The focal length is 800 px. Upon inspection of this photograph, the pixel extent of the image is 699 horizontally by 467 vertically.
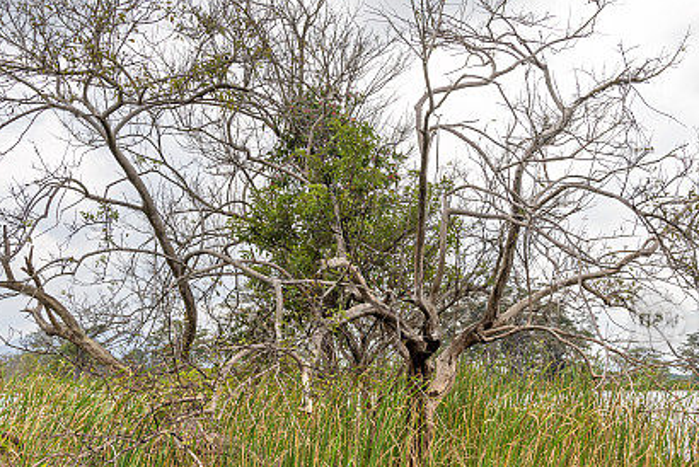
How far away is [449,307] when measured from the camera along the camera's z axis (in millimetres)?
9990

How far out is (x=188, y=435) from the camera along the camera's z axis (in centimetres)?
576

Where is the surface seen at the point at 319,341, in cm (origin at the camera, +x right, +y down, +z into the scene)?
(-35, 127, 934)

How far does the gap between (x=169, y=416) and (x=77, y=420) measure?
0.93m

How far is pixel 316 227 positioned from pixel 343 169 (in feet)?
2.65

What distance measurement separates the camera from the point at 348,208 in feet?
33.6

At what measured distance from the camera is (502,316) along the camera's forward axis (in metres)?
7.44

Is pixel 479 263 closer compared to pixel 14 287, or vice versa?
pixel 14 287

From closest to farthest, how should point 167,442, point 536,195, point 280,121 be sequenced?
point 167,442
point 536,195
point 280,121

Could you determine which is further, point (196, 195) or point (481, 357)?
point (196, 195)

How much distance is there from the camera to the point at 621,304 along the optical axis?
750 cm

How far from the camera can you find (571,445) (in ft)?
21.2

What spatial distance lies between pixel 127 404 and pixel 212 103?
150 inches

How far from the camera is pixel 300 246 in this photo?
10147 mm

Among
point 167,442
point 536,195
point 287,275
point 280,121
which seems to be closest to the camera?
point 167,442

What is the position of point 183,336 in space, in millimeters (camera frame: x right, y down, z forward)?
(-1869, 1162, 8924)

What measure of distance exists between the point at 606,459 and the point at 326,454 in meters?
2.25

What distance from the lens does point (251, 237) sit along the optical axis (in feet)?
35.6

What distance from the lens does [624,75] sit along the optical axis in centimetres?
774

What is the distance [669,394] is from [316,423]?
300 centimetres

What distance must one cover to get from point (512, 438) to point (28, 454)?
12.6 feet

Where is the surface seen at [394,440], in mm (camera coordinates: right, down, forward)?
(368, 1685, 6412)

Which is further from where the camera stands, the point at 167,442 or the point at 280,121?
the point at 280,121
